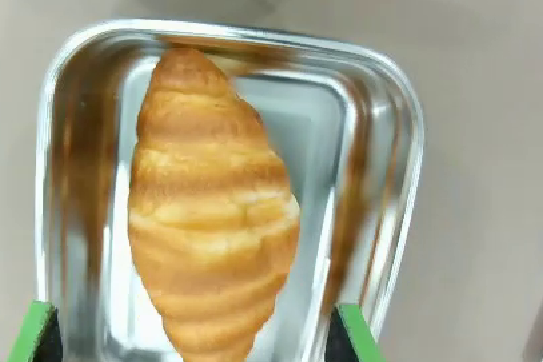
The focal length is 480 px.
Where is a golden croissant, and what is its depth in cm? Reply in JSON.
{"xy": [212, 213], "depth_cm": 17.3}
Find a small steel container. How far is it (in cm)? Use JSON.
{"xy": [64, 159], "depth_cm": 17.3}
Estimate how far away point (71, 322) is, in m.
0.195
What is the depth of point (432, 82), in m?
0.194
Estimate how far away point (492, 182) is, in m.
0.203
